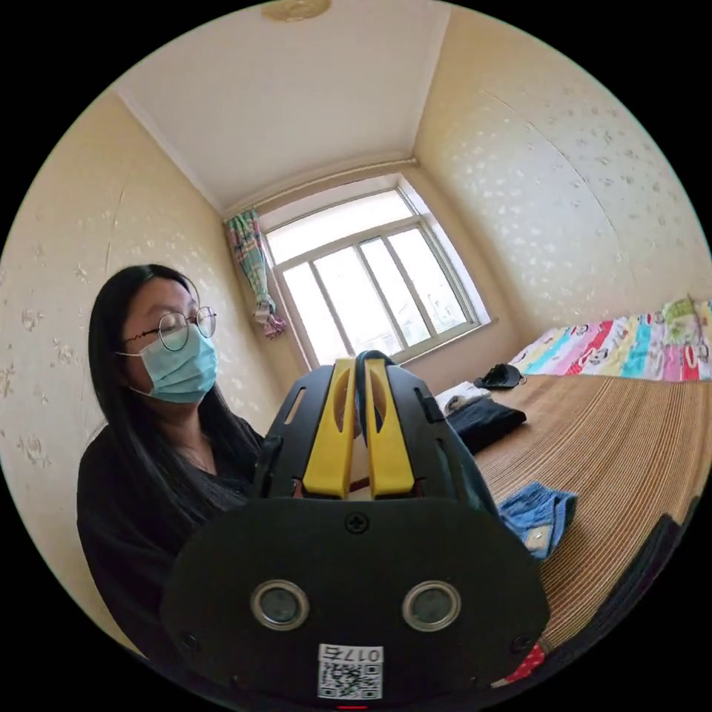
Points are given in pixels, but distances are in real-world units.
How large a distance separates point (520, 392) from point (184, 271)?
7.377ft

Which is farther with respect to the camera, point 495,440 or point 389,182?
point 389,182

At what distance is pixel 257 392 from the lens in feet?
5.264

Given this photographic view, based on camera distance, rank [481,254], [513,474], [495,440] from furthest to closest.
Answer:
[481,254], [495,440], [513,474]

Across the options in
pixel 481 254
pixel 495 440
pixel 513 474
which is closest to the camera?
pixel 513 474

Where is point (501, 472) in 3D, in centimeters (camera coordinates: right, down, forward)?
(49.3, 36.7, 55.2)

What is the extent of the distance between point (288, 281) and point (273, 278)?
20.0 centimetres

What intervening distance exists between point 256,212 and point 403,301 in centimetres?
203.1

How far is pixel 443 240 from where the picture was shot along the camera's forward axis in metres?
2.074

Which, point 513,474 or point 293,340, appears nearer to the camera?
point 513,474

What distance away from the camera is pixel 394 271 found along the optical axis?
220.5 cm

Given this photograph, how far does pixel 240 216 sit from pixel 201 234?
29.79 inches

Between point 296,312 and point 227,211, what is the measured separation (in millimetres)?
1636

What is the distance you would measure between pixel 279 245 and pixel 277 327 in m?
1.134

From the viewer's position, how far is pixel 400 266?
7.221 ft

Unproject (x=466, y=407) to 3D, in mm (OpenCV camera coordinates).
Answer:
(557, 223, 964)

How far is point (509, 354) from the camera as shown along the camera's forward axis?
192.5 cm

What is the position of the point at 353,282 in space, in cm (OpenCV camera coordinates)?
(-3.2, -88.3, 219.6)

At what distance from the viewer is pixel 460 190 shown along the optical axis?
170.8 centimetres

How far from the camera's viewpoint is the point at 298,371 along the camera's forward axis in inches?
79.55

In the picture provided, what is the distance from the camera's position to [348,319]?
7.139ft

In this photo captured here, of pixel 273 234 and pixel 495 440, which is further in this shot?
pixel 273 234

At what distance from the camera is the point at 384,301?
2176 mm
